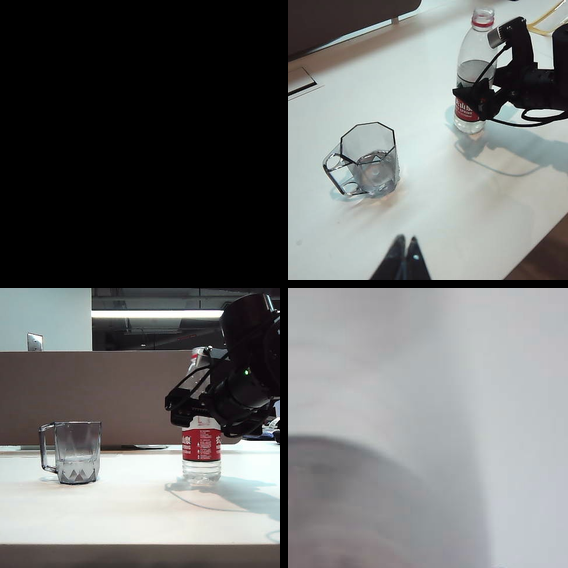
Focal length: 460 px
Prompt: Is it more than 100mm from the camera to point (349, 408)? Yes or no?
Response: Yes

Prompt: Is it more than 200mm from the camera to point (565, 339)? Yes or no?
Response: Yes

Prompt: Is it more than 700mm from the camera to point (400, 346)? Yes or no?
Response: No

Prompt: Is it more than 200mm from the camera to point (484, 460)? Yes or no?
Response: Yes

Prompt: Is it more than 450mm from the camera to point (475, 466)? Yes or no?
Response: No

